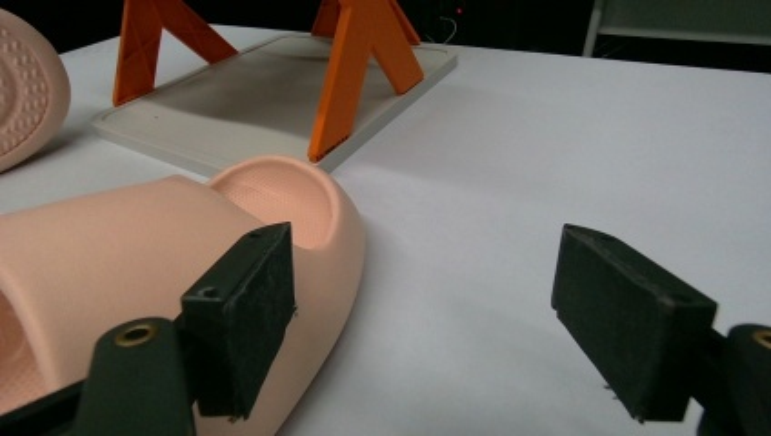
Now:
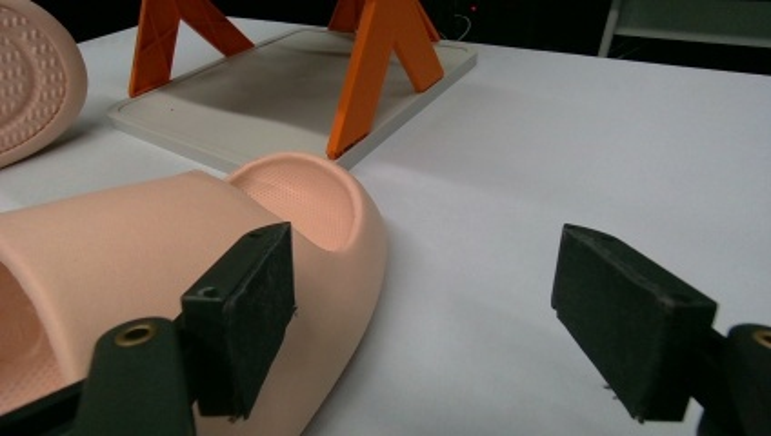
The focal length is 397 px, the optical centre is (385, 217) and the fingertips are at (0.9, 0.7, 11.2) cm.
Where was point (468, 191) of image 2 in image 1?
[448, 190]
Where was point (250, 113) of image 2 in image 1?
[232, 119]
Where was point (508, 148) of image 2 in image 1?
[488, 147]
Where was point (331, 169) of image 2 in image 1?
[310, 171]
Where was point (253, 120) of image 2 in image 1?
[236, 126]
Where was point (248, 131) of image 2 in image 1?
[231, 137]
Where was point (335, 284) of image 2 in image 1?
[313, 280]
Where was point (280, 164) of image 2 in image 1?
[261, 167]
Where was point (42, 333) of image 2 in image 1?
[24, 337]
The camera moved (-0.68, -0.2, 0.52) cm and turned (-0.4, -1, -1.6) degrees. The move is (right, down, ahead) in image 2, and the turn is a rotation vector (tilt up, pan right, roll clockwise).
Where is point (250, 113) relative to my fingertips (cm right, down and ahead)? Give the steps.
In image 1: (232, 119)
Lens distortion: small
Without the rotation = (232, 119) rotated by (0.4, 1, 1.6) degrees = (242, 113)
Shift in x = 242 − 250 = -8 px, too small to triangulate
Depth by eye ≈ 31.3 cm
Right of the camera = (x − centre x) × depth ÷ focal length = (250 − 385) × 31.3 ÷ 397 = -10.6 cm
Down from the camera = (y − centre y) × depth ÷ focal length = (113 − 217) × 31.3 ÷ 397 = -8.2 cm
Offset = (right, down, depth) − fingertips = (-10.6, -8.2, 31.3) − (0.9, 0.7, 11.2) = (-11.5, -8.9, 20.1) cm
Is that point where the fingertips would close? no
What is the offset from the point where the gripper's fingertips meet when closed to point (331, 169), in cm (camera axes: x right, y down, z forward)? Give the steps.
In image 1: (310, 171)
Lens distortion: small
Without the rotation = (310, 171) rotated by (0.4, 1, 1.6) degrees = (318, 166)
Shift in x = 318 − 331 = -13 px
Pixels from centre = 318 − 385 = -67 px
Depth = (focal length × move right − pixels from centre × move ahead) ÷ shift = (397 × (-0.68) − (-67) × 0.52) ÷ (-13) = (-269.96 − (-34.84)) ÷ (-13) = -235.12 ÷ (-13) = 18.1 cm
Right of the camera = (x − centre x) × depth ÷ focal length = (331 − 385) × 18.1 ÷ 397 = -2.5 cm
Down from the camera = (y − centre y) × depth ÷ focal length = (169 − 217) × 18.1 ÷ 397 = -2.2 cm
Offset = (right, down, depth) − fingertips = (-2.5, -2.2, 18.1) − (0.9, 0.7, 11.2) = (-3.4, -2.9, 6.9) cm
Is that point where the fingertips would close? no
